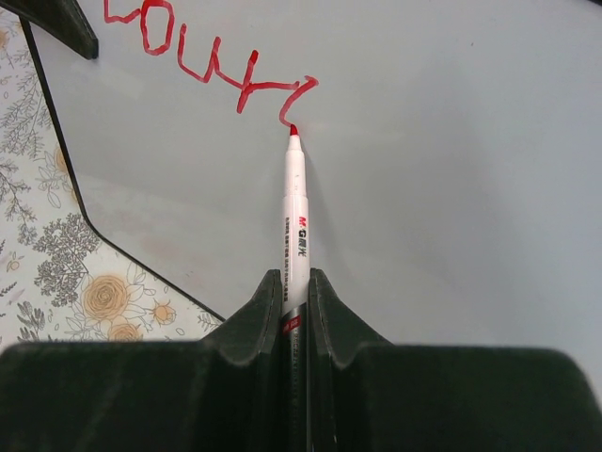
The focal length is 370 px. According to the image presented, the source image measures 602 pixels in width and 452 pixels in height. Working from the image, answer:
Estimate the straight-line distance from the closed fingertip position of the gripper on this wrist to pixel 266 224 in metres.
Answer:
0.057

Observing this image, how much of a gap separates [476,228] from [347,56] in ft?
0.248

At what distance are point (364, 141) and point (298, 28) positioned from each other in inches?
1.75

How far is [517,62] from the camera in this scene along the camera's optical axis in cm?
9.8

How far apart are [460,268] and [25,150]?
1.346 ft

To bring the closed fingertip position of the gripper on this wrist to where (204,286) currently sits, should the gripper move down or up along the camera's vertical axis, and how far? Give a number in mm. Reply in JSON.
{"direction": "down", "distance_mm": 25}

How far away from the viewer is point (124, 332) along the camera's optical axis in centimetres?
31.8

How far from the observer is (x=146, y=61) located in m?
0.168

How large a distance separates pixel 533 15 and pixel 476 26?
0.043 feet

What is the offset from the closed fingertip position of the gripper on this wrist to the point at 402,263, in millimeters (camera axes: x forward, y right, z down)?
(15, 46, -4)

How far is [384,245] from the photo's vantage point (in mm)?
163

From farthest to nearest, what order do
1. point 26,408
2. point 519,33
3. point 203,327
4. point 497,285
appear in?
1. point 203,327
2. point 497,285
3. point 519,33
4. point 26,408

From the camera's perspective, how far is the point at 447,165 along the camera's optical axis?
0.410 ft

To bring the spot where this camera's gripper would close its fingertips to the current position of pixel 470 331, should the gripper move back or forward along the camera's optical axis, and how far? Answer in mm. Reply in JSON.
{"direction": "forward", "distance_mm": 20}

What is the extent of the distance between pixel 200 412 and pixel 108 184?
0.883 ft

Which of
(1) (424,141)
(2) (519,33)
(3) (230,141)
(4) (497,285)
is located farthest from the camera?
(3) (230,141)

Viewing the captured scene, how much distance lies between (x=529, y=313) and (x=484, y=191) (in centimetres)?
5.8

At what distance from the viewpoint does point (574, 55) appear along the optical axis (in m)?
0.092

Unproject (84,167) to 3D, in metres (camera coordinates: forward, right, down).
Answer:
(0.261, -0.155, -0.045)

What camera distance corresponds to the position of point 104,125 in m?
0.217

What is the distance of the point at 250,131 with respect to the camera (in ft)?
0.534

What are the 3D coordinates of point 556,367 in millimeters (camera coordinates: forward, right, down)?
(32, 22, 12)

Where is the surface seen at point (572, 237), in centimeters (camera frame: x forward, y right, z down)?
(11.9, 8.8, 0.2)

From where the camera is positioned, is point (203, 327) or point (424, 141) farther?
point (203, 327)

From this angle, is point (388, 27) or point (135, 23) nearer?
point (388, 27)

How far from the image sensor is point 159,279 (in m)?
0.330

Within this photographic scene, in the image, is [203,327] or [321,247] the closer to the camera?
[321,247]
